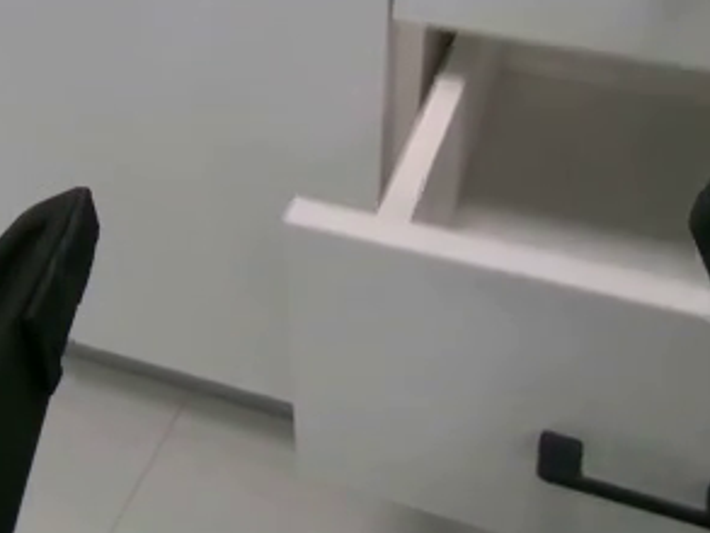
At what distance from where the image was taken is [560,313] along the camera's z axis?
345mm

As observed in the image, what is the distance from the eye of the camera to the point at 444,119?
482mm

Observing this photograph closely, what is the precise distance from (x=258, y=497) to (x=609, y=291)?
0.565 meters

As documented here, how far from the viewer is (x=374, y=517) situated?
794 millimetres

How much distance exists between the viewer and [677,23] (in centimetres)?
44.2

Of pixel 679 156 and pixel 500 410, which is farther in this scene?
pixel 679 156

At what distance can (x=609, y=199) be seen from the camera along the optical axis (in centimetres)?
64.0

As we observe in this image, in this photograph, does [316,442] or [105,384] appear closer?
[316,442]

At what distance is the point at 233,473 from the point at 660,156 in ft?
1.688

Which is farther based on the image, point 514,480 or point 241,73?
point 241,73

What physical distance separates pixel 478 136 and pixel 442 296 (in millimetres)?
341

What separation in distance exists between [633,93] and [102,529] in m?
0.656

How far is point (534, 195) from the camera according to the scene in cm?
64.1

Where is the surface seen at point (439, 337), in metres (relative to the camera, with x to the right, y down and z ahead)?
(0.039, 0.034, 0.378)

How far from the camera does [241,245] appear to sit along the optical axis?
648mm

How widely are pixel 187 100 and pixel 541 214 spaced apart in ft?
0.929

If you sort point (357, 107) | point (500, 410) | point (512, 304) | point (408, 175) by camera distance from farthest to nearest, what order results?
point (357, 107) > point (408, 175) > point (500, 410) > point (512, 304)

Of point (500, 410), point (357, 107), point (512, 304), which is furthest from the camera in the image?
point (357, 107)

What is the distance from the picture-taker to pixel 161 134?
1.960ft

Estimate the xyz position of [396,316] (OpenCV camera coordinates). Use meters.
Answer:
(0.019, 0.023, 0.377)

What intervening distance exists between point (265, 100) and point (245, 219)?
0.369 feet

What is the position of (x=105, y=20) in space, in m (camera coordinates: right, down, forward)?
(-0.173, -0.170, 0.545)

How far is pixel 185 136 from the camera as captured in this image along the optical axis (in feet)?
1.943
